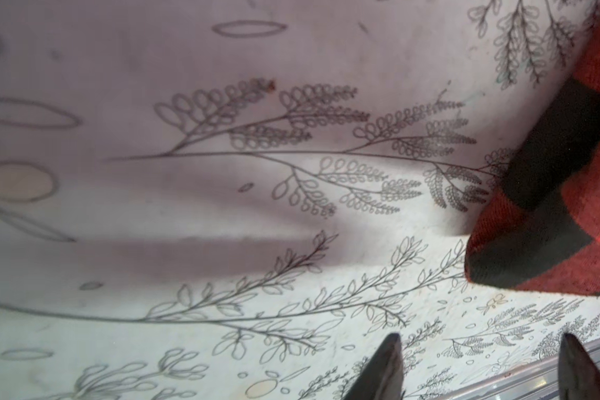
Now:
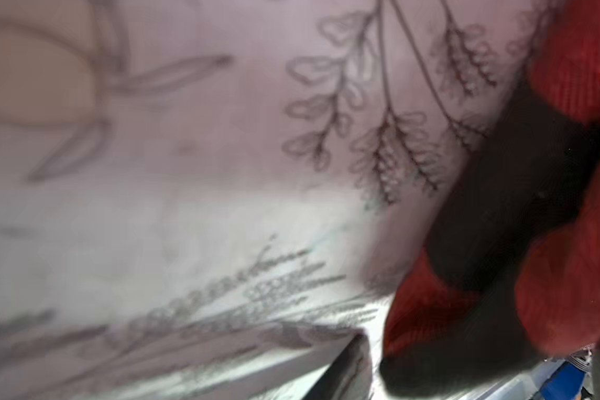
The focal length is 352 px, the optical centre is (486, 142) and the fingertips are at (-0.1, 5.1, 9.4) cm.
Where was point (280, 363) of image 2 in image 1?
[426, 212]
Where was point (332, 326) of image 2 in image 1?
[460, 193]
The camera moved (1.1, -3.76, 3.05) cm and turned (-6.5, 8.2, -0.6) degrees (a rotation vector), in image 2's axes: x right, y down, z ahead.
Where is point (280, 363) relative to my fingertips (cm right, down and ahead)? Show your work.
In image 1: (426, 212)
Lens distortion: small
Corrected for the turn = (426, 212) rotated by (6.5, -8.2, 0.6) degrees = (373, 172)
Parallax in y = 172 - 363 = -191 px
Pixels from centre = 172 - 142 = 30 px
Depth = (focal length · move down - pixels from centre · move ahead) / parallax = (352 · (-3.76) - 30 · 3.05) / (-191) = (-1323.52 - 91.5) / (-191) = -1415.02 / (-191) = 7.4 cm
Right of the camera ≈ -4.3 cm
Down from the camera ≈ 4.3 cm
Offset = (right, down, depth) - fingertips = (-4.3, 4.3, 7.4) - (-0.1, 5.1, 9.4) = (-4.2, -0.8, -2.0) cm
Is that point where the fingertips would close? maybe
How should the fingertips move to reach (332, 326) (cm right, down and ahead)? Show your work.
In image 1: (460, 193)
Lens distortion: small
Corrected for the turn = (460, 193) rotated by (6.5, -8.2, 0.6) degrees = (409, 153)
Parallax in y = 153 - 326 = -173 px
Pixels from centre = 153 - 142 = 11 px
Depth = (focal length · move down - pixels from centre · move ahead) / parallax = (352 · (-3.76) - 11 · 3.05) / (-173) = (-1323.52 - 33.55) / (-173) = -1357.07 / (-173) = 7.8 cm
Right of the camera ≈ -3.4 cm
Down from the camera ≈ 3.8 cm
Offset = (right, down, depth) - fingertips = (-3.4, 3.8, 7.8) - (-0.1, 5.1, 9.4) = (-3.3, -1.3, -1.6) cm
Is that point where the fingertips would close? no
